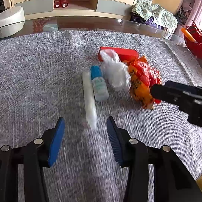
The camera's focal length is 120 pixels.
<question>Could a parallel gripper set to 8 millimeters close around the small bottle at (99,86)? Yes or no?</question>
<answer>No.</answer>
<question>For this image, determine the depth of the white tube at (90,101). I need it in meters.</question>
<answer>0.149 meters.</answer>
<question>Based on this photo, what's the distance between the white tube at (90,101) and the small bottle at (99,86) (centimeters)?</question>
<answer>2.5 centimeters.</answer>
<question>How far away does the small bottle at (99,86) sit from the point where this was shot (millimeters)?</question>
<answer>156 millimeters.</answer>
